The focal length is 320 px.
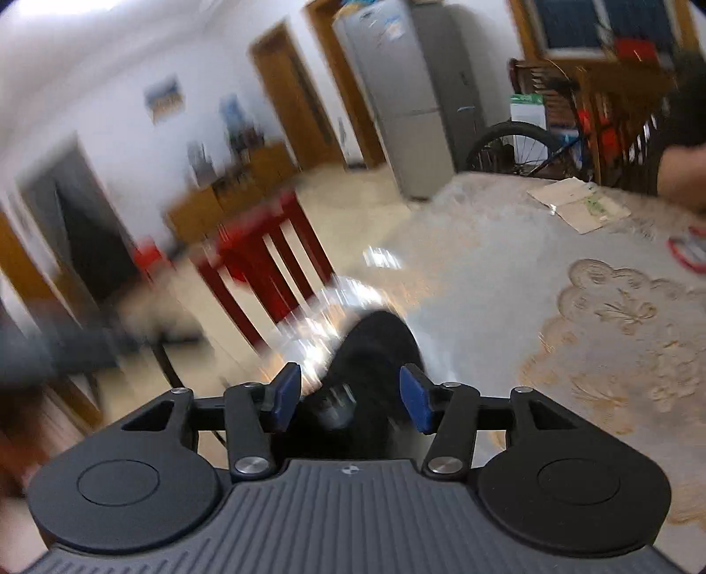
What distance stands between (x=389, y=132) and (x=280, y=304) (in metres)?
1.59

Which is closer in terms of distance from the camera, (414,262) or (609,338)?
(609,338)

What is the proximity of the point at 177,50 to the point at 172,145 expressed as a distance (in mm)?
1279

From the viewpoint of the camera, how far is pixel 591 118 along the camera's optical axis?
0.71 metres

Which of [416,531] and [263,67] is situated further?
[263,67]

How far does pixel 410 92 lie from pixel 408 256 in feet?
5.42

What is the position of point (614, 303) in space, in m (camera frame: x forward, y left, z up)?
(0.295, -0.311, -0.017)

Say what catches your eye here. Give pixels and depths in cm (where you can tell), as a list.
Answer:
- black shoe (375,353)
- table (507,264): 41.9 cm

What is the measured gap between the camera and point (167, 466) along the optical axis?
4.7 centimetres

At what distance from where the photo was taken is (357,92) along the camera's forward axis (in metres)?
2.77

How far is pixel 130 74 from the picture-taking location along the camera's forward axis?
8.291 ft

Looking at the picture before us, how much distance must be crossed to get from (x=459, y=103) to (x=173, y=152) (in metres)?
3.13

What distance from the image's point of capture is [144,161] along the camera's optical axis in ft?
9.80

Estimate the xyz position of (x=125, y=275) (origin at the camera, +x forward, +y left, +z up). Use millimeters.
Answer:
(3046, 2522, 141)

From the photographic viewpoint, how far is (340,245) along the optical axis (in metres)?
2.21

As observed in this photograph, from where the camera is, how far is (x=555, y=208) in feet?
1.56

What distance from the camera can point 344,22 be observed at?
1554mm

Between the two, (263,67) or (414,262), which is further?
(263,67)
